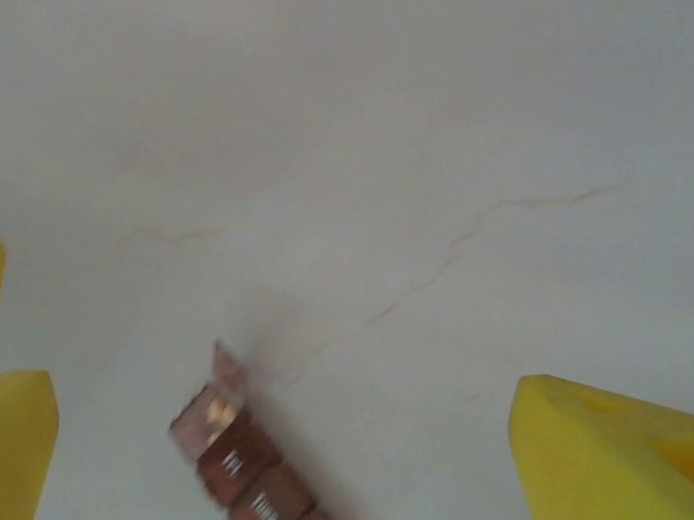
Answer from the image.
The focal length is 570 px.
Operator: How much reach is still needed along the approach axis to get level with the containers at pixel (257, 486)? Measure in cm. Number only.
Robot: 12.3
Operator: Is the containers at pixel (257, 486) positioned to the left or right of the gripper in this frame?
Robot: left
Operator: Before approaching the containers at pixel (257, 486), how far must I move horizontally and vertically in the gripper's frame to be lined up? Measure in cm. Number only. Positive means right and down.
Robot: -1.2, 19.1
